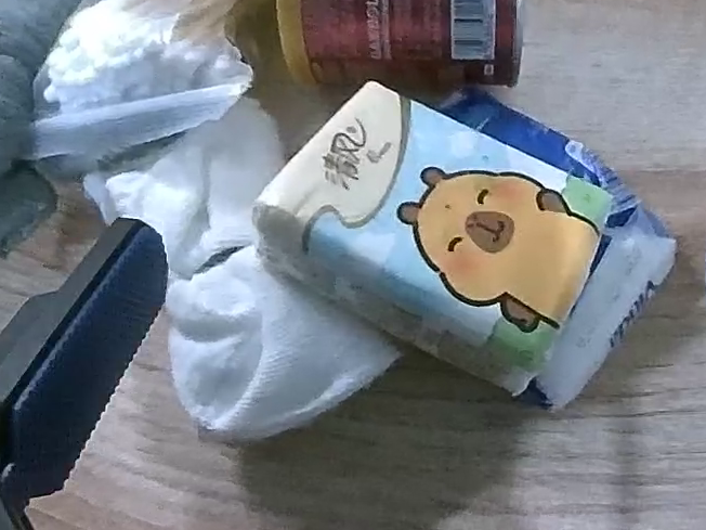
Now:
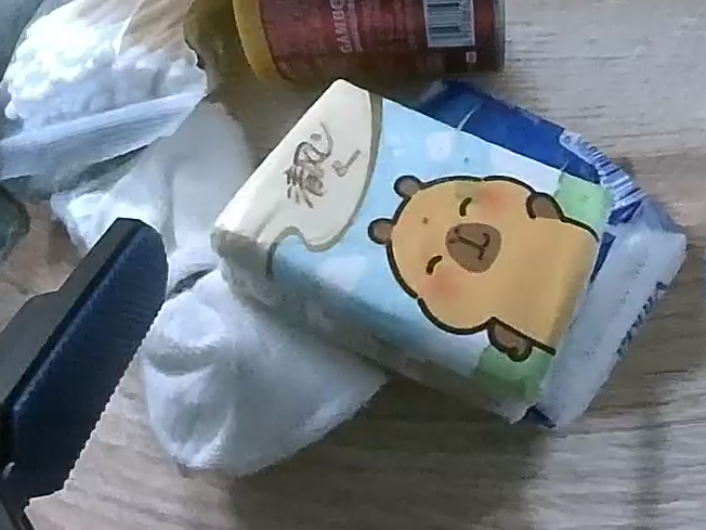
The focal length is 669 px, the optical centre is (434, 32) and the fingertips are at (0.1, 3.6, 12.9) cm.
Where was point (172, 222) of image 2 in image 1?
[207, 203]
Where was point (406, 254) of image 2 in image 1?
[430, 234]
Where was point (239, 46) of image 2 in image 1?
[278, 46]
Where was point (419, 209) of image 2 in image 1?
[443, 197]
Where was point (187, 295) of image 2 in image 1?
[219, 269]
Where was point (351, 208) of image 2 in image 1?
[382, 192]
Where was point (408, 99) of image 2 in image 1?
[432, 102]
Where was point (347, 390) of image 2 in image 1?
[365, 362]
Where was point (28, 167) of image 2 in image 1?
[66, 146]
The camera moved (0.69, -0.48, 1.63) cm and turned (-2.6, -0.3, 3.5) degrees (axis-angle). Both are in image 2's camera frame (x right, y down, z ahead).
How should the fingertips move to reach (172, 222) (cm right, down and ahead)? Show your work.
Same point in image 1: (207, 203)
Lens distortion: too large to triangulate
Depth ≈ 13.4 cm
Right of the camera ≈ -5.7 cm
Down from the camera ≈ 4.1 cm
Offset = (right, down, depth) - fingertips = (-5.7, 4.1, 13.4) - (0.1, 3.6, 12.9) = (-5.8, 0.5, 0.5) cm
Between the fingers? no
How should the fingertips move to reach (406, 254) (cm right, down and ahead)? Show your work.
Same point in image 1: (430, 234)
Lens distortion: small
With the camera's turn undone = (430, 234) rotated by (2.6, 0.3, -3.5) degrees = (445, 201)
Parallax in y = 201 - 254 = -53 px
Pixels from centre = 201 - 32 = 169 px
Depth = (focal length × move down - pixels from centre × move ahead) / parallax = (669 × (-0.48) - 169 × 1.63) / (-53) = (-321.12 - 275.47) / (-53) = -596.59 / (-53) = 11.3 cm
Right of the camera = (x - centre x) × depth / focal length = (406 - 434) × 11.3 / 669 = -0.5 cm
Down from the camera = (y - centre y) × depth / focal length = (254 - 32) × 11.3 / 669 = 3.7 cm
Offset = (right, down, depth) - fingertips = (-0.5, 3.7, 11.3) - (0.1, 3.6, 12.9) = (-0.6, 0.1, -1.6) cm
Between the fingers? yes
